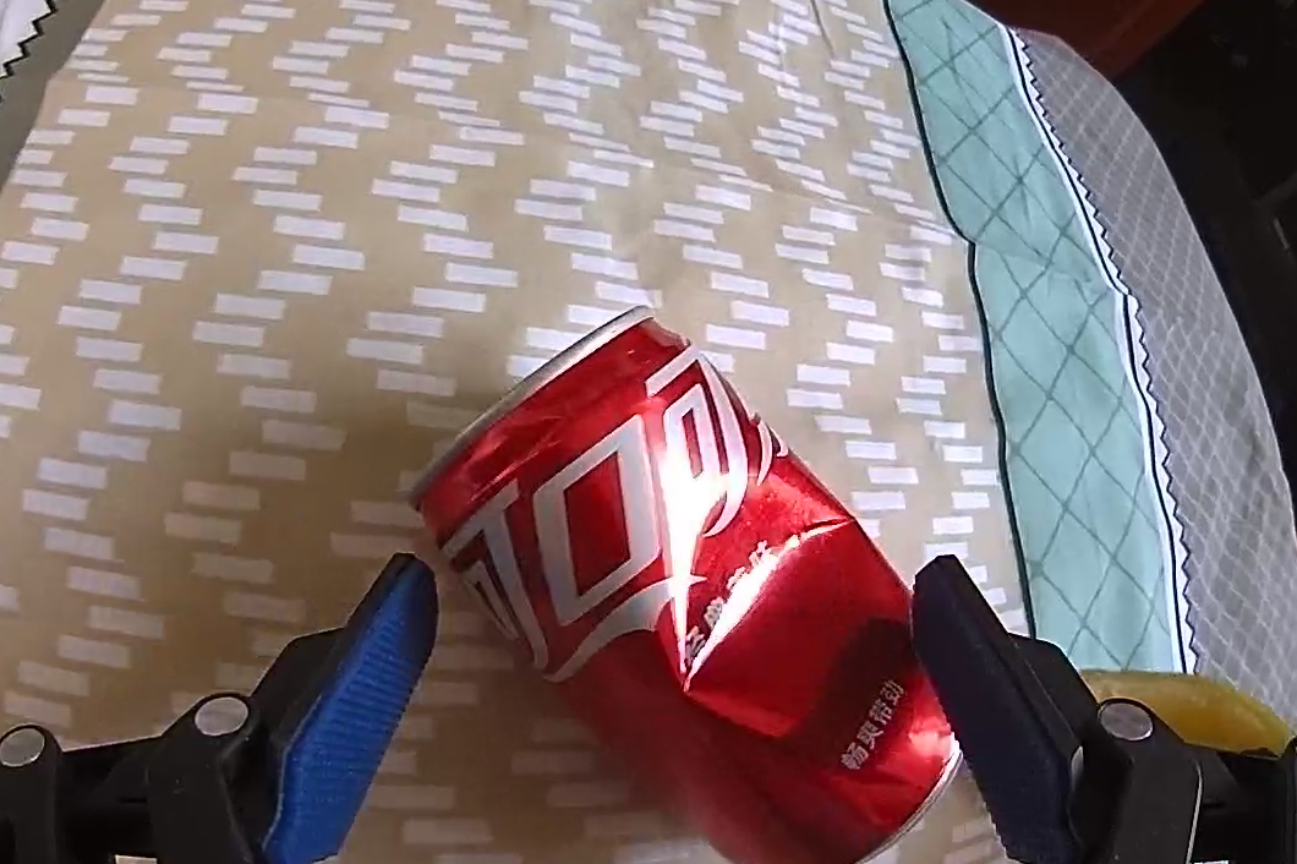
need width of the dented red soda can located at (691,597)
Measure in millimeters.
54 mm.
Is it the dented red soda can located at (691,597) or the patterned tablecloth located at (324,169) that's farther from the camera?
The patterned tablecloth.
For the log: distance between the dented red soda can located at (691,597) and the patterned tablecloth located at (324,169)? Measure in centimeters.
13.2 cm.
